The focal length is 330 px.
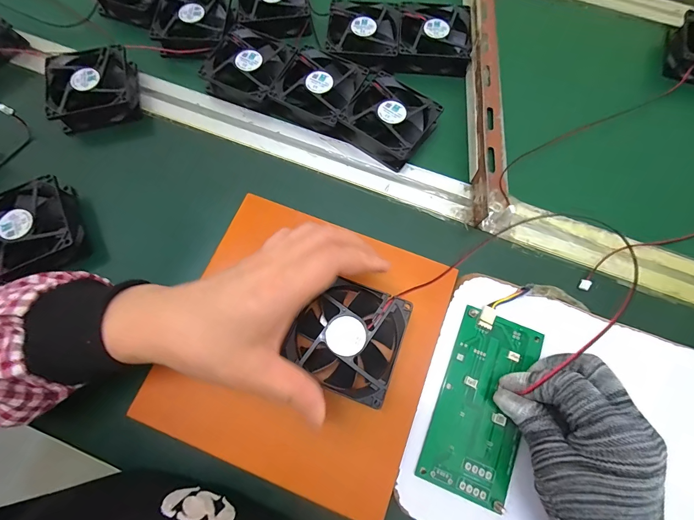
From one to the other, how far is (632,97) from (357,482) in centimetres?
53.1

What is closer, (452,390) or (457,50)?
(452,390)

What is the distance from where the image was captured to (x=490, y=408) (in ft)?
0.833

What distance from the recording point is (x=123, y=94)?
1.105 feet

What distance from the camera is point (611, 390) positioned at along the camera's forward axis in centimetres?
20.7

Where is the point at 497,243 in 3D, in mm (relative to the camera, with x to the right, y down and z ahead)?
(143, -16, 318)

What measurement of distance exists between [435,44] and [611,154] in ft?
0.949

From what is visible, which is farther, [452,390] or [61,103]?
[61,103]

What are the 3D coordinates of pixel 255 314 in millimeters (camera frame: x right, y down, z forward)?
(-52, 31, 190)

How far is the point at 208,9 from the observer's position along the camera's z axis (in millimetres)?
379

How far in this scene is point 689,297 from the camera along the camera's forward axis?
30.0 centimetres

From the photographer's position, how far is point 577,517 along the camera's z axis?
188 mm

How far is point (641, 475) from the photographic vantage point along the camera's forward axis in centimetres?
17.6

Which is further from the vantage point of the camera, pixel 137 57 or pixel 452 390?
pixel 137 57

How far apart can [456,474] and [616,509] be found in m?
0.094

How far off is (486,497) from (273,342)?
19.3 cm

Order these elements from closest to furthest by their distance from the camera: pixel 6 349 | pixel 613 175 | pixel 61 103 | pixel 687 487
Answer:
pixel 6 349
pixel 687 487
pixel 61 103
pixel 613 175

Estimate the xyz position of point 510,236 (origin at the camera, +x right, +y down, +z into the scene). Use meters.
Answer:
(0.155, -0.022, 0.317)

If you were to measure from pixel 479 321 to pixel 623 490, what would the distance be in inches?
4.92

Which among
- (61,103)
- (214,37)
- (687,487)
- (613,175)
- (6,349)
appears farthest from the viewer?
(613,175)

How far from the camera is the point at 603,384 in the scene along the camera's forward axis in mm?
210

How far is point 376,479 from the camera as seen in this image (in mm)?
240

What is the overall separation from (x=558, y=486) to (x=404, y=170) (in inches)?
10.86
